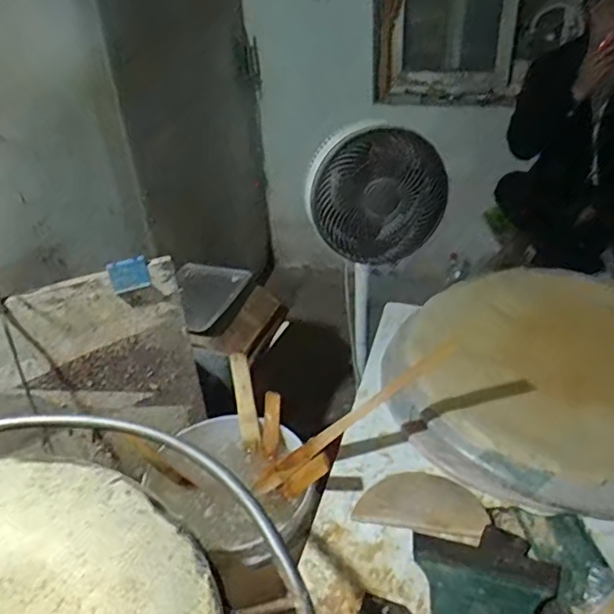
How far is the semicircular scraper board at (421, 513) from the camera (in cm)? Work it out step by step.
Edge pixels: (361, 496), (490, 523)
True size ≈ 20.9 cm
Size in pixels = √((490 − 361)² + (523 − 496)²) = 132 px
Focal length ≈ 570 px
Distance = focal length × true size ÷ size in pixels = 570 × 20.9 ÷ 132 = 90.2 cm
